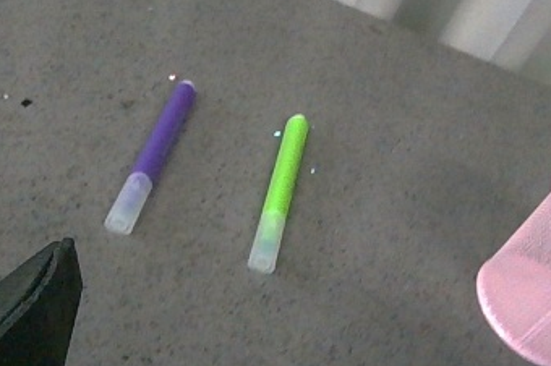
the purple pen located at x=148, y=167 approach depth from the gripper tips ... 24.9 cm
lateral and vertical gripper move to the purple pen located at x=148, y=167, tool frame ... 8.5 cm to the left / 14.3 cm down
